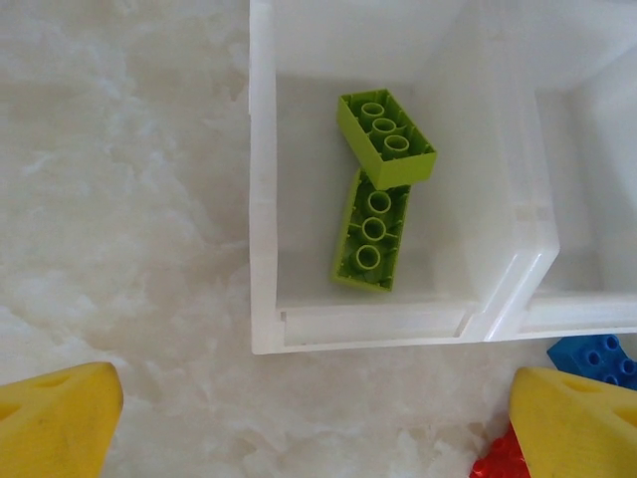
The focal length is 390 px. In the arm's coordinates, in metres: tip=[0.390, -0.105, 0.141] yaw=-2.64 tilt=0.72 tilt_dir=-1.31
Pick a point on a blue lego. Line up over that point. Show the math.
Blue lego: pixel (595, 358)
Where the gripper would land: (266, 358)
Error right in the picture ≈ 0.187 m
Error up in the picture ≈ 0.000 m
Picture right, in the arm's axes = (cos(yaw), sin(yaw)) = (cos(-2.64), sin(-2.64)) = (-0.877, -0.481)
Picture up, in the arm's axes = (-sin(yaw), cos(yaw)) = (0.481, -0.877)
Move = error right × picture right + error up × picture up = 0.187 × (-0.877, -0.481) + 0.000 × (0.481, -0.877) = (-0.164, -0.090) m
Target = tip + move = (0.390, -0.105) + (-0.164, -0.090) = (0.226, -0.195) m
Distance to move = √((-0.164)² + (-0.090)²) = 0.187 m
Lined up before moving (within 0.02 m)? 0.187 ≥ 0.02, so no
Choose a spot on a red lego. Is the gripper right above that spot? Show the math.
Red lego: pixel (503, 462)
Where the gripper would land: (266, 358)
Error right in the picture ≈ 0.125 m
Error up in the picture ≈ -0.054 m
Picture right, in the arm's axes = (cos(yaw), sin(yaw)) = (cos(-2.64), sin(-2.64)) = (-0.877, -0.481)
Picture up, in the arm's axes = (-sin(yaw), cos(yaw)) = (0.481, -0.877)
Move = error right × picture right + error up × picture up = 0.125 × (-0.877, -0.481) + (-0.054) × (0.481, -0.877) = (-0.136, -0.013) m
Target = tip + move = (0.390, -0.105) + (-0.136, -0.013) = (0.254, -0.118) m
Distance to move = √((-0.136)² + (-0.013)²) = 0.137 m
Lined up (within 0.02 m)? 0.137 ≥ 0.02, so no
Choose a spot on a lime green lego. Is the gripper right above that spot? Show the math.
Lime green lego: pixel (396, 156)
Where the gripper would land: (266, 358)
Error right in the picture ≈ 0.060 m
Error up in the picture ≈ 0.104 m
Picture right, in the arm's axes = (cos(yaw), sin(yaw)) = (cos(-2.64), sin(-2.64)) = (-0.877, -0.481)
Picture up, in the arm's axes = (-sin(yaw), cos(yaw)) = (0.481, -0.877)
Move = error right × picture right + error up × picture up = 0.060 × (-0.877, -0.481) + 0.104 × (0.481, -0.877) = (-0.003, -0.120) m
Target = tip + move = (0.390, -0.105) + (-0.003, -0.120) = (0.387, -0.225) m
Distance to move = √((-0.003)² + (-0.120)²) = 0.120 m
Lined up (within 0.02 m)? 0.120 ≥ 0.02, so no
